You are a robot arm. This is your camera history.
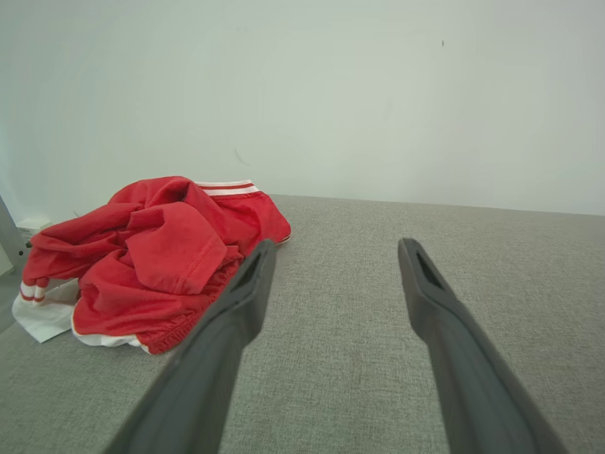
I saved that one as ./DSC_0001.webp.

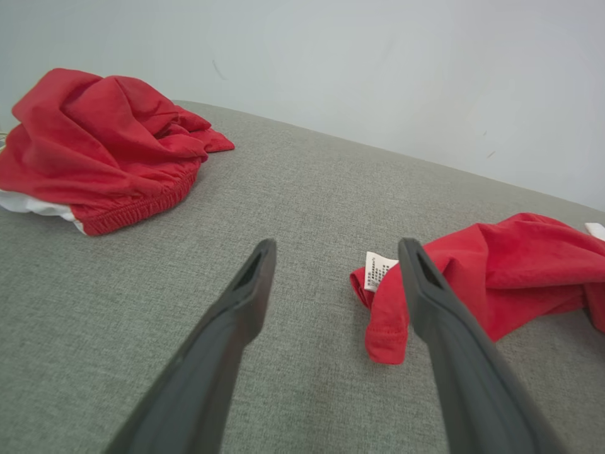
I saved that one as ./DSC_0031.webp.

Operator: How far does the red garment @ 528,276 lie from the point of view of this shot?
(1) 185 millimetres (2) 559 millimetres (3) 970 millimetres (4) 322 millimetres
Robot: 1
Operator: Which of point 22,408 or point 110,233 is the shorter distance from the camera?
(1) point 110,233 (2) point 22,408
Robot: 2
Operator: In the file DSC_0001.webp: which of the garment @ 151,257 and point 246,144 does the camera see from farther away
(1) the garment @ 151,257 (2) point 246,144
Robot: 2
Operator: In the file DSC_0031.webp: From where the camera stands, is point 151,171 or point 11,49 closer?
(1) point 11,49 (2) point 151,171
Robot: 2
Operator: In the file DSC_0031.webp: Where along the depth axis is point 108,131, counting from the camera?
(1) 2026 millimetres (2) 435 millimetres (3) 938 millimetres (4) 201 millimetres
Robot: 4
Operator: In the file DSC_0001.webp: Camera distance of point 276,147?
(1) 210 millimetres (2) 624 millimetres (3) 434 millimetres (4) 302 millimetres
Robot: 2
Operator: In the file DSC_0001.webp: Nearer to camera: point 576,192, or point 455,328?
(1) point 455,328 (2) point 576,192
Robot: 1
